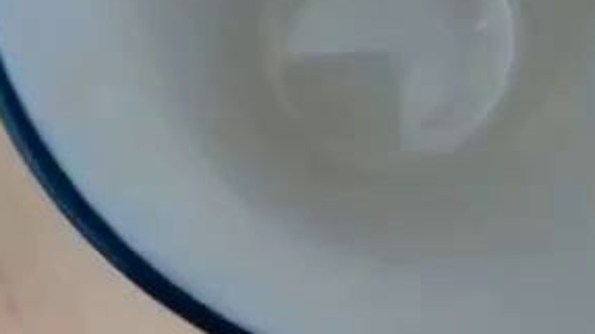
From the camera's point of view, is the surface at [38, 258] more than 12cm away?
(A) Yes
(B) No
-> (A) Yes
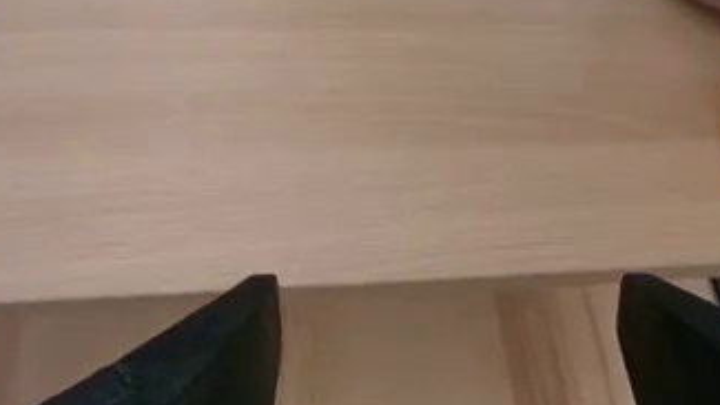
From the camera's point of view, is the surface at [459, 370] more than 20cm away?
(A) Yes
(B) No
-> (A) Yes
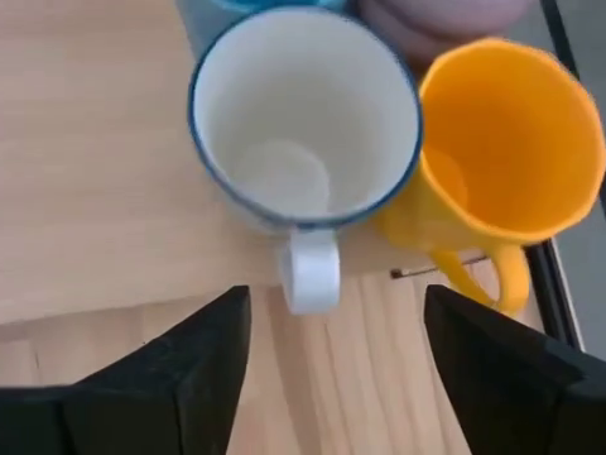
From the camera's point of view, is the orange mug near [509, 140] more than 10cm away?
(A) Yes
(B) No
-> (A) Yes
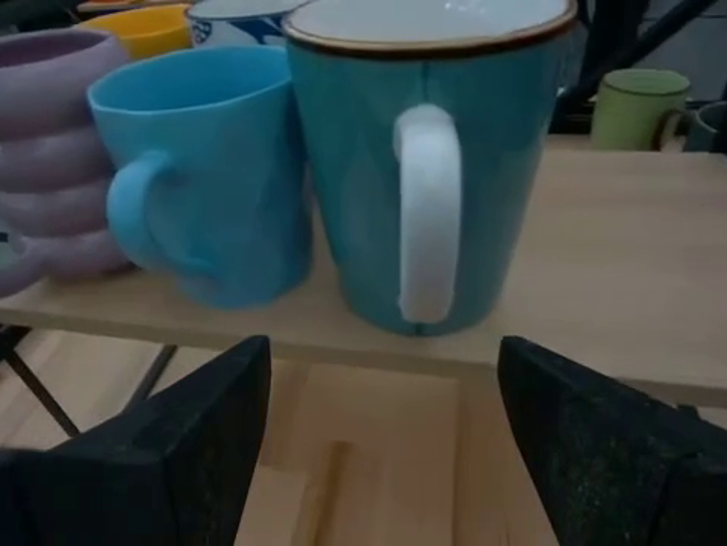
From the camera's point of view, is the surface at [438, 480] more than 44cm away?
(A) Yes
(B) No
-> (B) No
